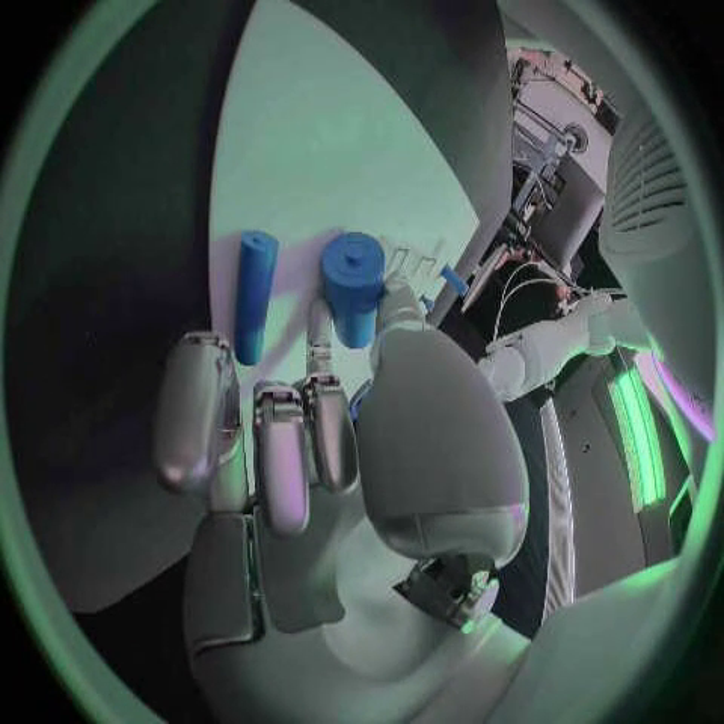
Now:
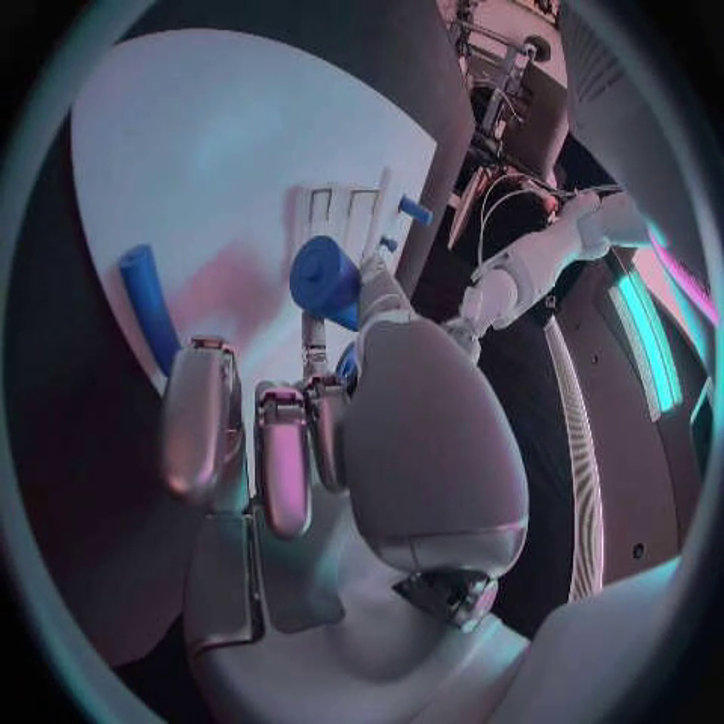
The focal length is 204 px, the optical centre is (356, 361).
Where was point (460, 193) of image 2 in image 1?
[482, 264]
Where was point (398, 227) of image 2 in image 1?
[436, 288]
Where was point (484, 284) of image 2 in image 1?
[497, 358]
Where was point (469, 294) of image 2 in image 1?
[483, 365]
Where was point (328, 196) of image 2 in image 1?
[404, 255]
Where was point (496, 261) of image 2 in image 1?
[510, 340]
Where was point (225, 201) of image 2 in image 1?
[335, 228]
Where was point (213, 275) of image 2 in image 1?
[304, 286]
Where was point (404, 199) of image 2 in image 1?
[446, 267]
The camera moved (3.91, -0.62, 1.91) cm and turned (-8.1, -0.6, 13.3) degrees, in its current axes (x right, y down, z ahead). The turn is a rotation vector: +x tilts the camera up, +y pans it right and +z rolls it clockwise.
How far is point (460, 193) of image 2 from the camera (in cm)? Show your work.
Same point in image 1: (482, 264)
Lens distortion: too large to triangulate
Estimated depth ≈ 126.5 cm
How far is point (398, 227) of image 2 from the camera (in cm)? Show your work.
Same point in image 1: (436, 288)
Lens distortion: too large to triangulate
Estimated depth ≈ 27.1 cm
